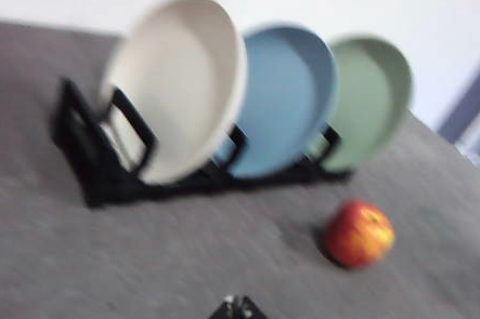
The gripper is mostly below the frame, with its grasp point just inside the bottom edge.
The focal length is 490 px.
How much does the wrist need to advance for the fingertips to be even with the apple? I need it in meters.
0.377 metres
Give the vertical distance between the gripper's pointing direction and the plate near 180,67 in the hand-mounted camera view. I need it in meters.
up: 0.035 metres
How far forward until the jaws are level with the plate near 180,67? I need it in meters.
0.440 metres
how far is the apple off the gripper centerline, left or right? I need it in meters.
right: 0.134 metres
